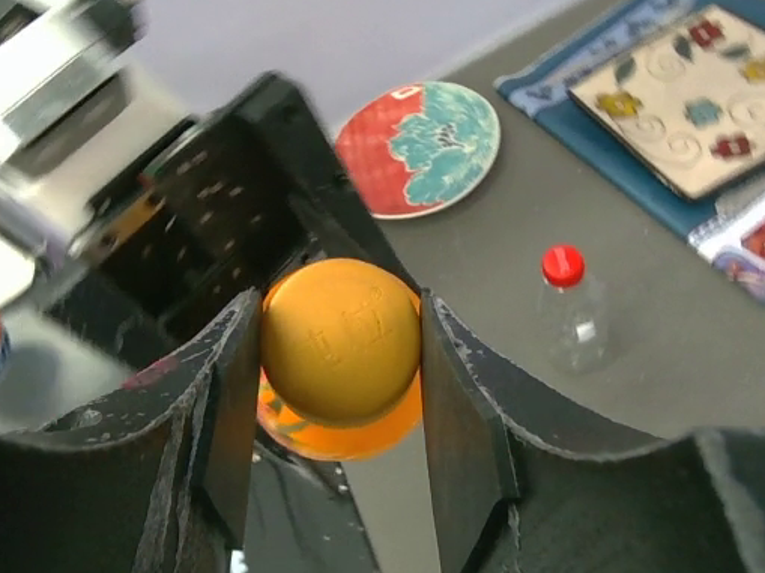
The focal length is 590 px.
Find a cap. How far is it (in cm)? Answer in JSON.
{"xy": [564, 266], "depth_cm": 42.6}
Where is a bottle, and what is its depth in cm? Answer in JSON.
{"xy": [571, 304], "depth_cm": 45.2}
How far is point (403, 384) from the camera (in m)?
0.13
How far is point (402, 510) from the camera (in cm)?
52.3
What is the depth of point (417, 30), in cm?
82.8
